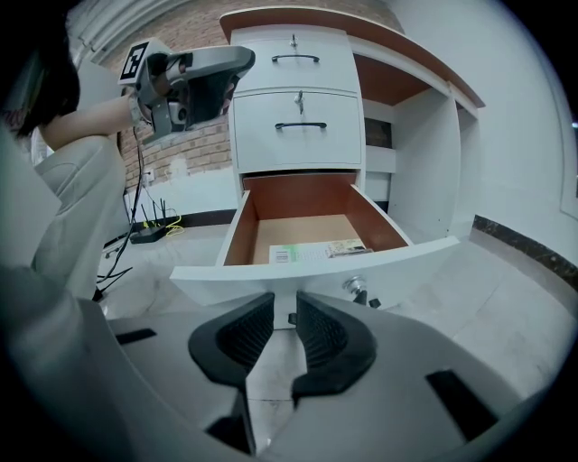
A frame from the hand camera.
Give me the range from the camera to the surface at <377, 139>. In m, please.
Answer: The surface at <377, 139> sits about 0.715 m away.
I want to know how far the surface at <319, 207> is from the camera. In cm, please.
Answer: That's 37.4 cm.
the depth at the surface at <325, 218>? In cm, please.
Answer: I'd say 37.6 cm.
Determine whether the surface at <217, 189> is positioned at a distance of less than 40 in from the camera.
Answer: yes
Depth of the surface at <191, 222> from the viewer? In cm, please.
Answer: Maybe 83.5 cm.
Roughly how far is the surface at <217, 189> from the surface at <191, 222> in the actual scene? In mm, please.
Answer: Straight line: 306 mm.
